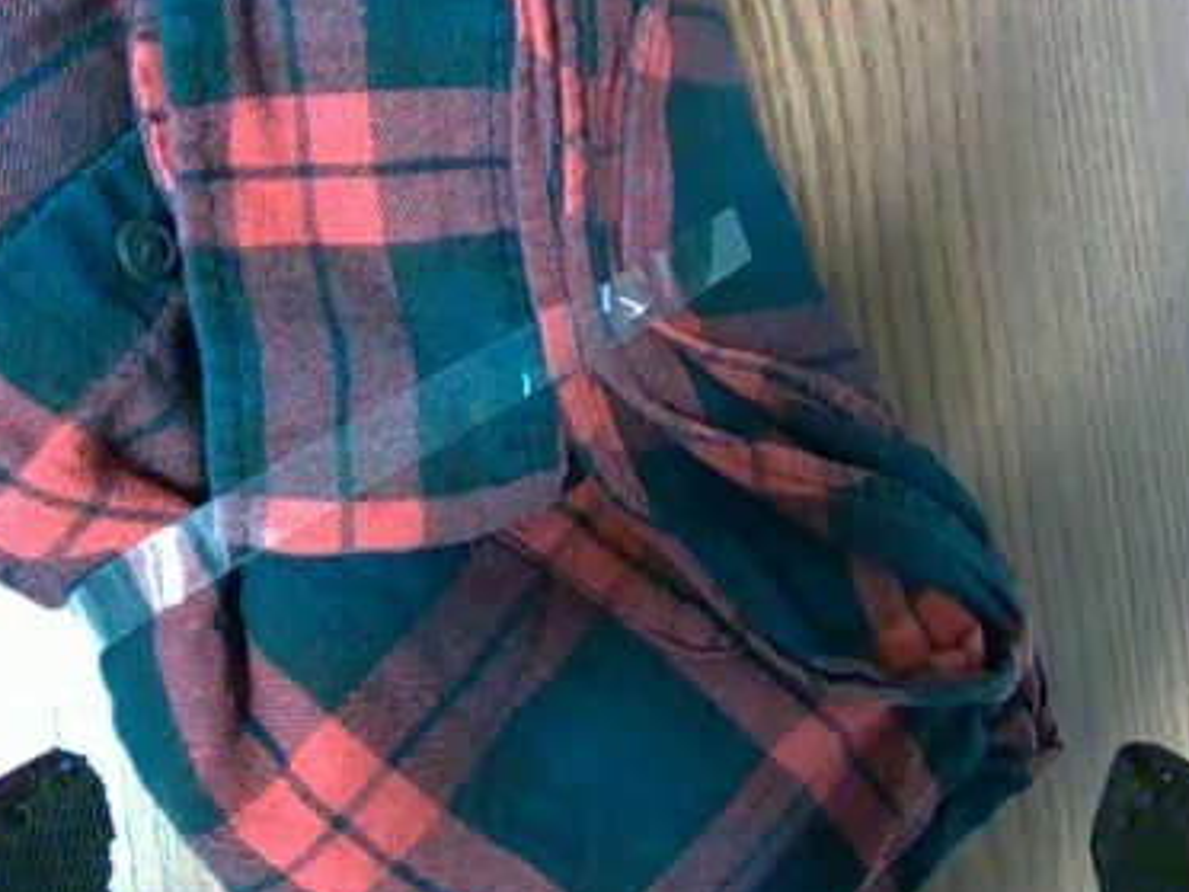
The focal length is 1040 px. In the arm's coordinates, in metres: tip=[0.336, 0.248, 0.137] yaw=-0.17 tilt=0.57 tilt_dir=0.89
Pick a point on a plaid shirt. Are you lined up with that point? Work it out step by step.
Plaid shirt: pixel (481, 506)
Going straight down, the gripper lands at: (414, 643)
Error right in the image ≈ 0.013 m
Error up in the image ≈ 0.025 m
Image right, in the arm's axes = (cos(yaw), sin(yaw)) = (cos(-0.17), sin(-0.17)) = (0.986, -0.169)
Image up, in the arm's axes = (-sin(yaw), cos(yaw)) = (0.169, 0.986)
Move = error right × image right + error up × image up = 0.013 × (0.986, -0.169) + 0.025 × (0.169, 0.986) = (0.017, 0.022) m
Target = tip + move = (0.336, 0.248) + (0.017, 0.022) = (0.353, 0.270) m
Distance to move = √(0.017² + 0.022²) = 0.028 m
Lined up (within 0.02 m)? 0.028 ≥ 0.02, so no
